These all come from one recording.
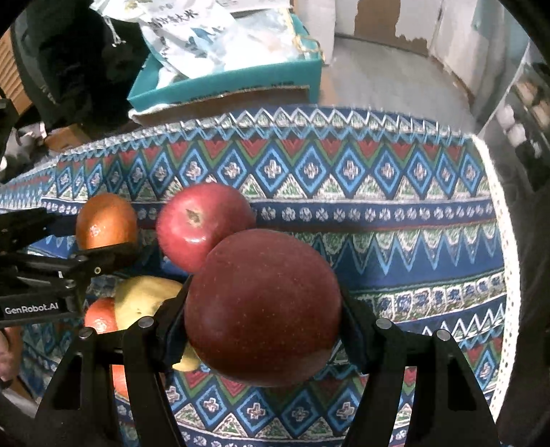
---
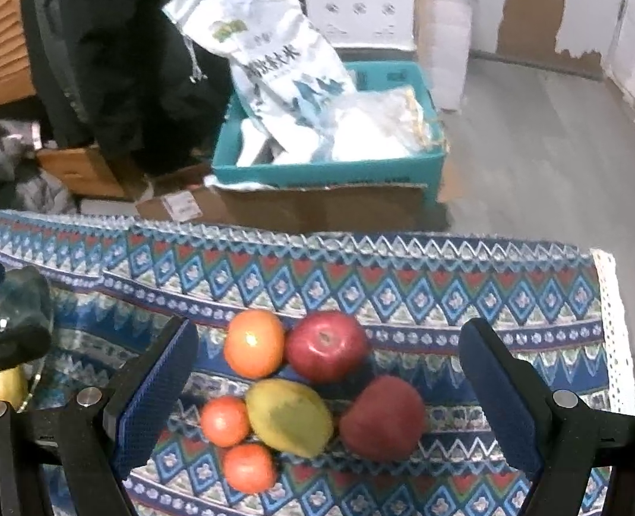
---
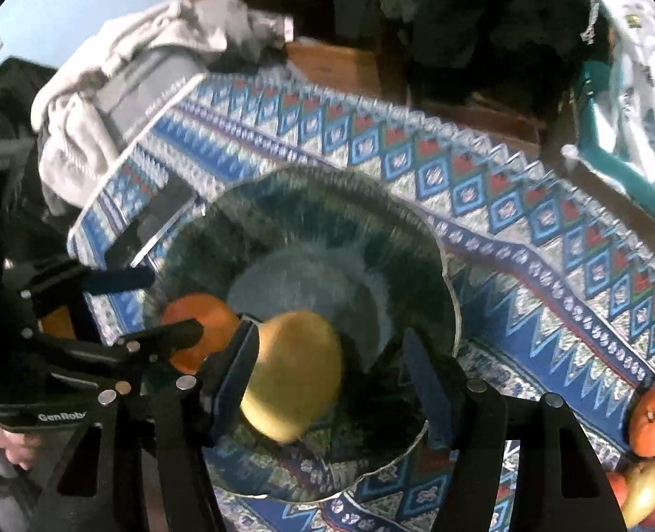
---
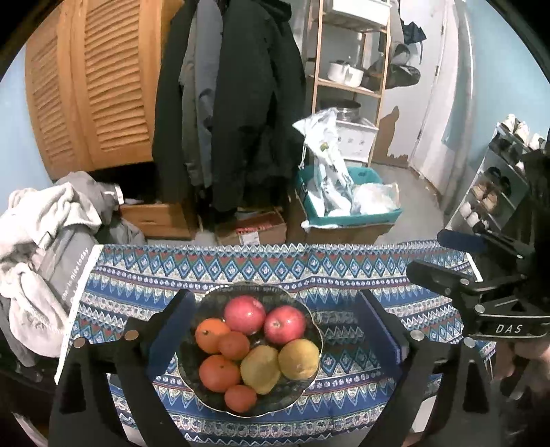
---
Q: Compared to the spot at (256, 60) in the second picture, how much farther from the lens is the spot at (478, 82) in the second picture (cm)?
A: 70.5
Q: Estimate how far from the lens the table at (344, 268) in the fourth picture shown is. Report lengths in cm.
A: 44.7
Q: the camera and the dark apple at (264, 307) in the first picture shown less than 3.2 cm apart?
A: No
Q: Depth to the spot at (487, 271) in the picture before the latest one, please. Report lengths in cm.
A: 17.4
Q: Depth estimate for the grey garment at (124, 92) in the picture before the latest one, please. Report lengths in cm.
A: 33.2
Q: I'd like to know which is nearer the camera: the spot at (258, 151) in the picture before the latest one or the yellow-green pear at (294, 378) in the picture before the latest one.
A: yellow-green pear at (294, 378) in the picture before the latest one
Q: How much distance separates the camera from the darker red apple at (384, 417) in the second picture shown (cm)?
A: 25.6
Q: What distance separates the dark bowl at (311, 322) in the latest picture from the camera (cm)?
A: 32.4
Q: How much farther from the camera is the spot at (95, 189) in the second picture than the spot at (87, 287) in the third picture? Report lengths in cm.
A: 81.6
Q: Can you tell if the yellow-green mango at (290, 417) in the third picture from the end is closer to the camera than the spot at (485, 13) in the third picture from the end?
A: Yes
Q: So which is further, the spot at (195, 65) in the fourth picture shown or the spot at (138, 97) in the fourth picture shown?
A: spot at (138, 97) in the fourth picture shown
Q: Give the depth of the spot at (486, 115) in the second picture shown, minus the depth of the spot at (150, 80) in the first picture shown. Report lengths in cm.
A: 73.3
